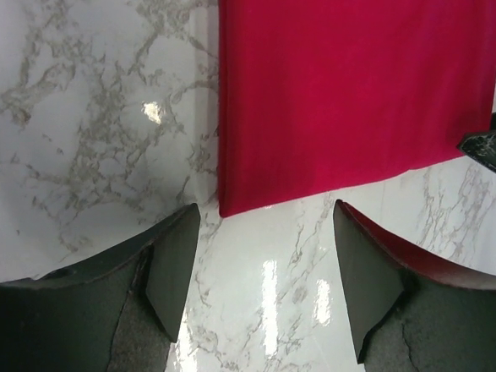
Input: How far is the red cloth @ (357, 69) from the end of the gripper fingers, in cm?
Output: Approx. 9.7 centimeters.
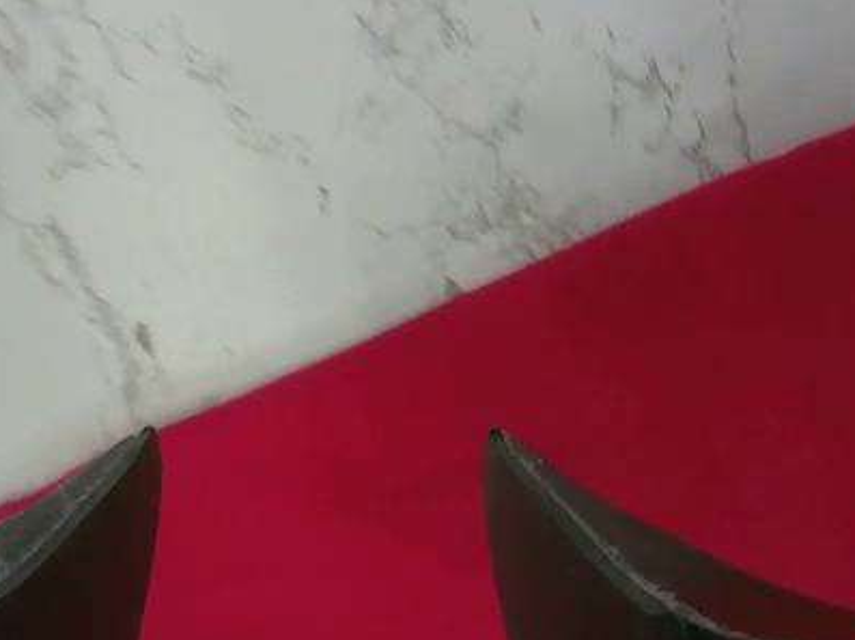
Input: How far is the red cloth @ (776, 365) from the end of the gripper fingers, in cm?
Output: Approx. 10.8 centimeters.
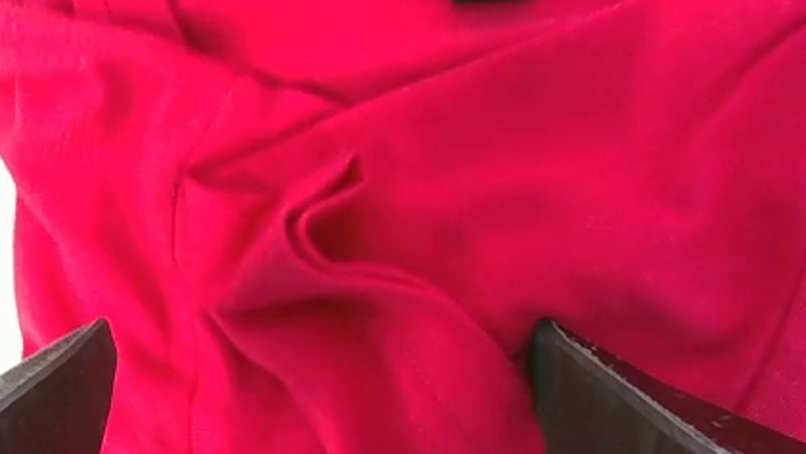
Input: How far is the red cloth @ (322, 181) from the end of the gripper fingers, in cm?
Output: Approx. 3.3 centimeters.
